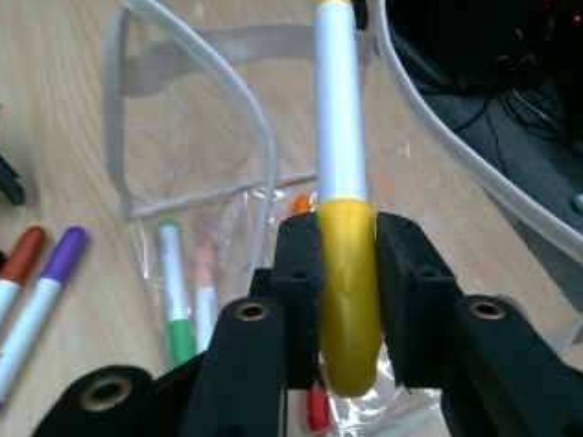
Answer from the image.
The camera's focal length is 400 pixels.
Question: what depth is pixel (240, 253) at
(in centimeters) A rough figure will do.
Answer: 35 cm.

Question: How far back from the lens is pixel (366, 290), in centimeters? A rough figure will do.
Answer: 9 cm.

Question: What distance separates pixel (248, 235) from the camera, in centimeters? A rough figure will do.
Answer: 36 cm.

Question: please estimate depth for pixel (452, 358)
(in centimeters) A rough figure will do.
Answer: 7 cm.

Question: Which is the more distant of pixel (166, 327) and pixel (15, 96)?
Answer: Pixel (15, 96).

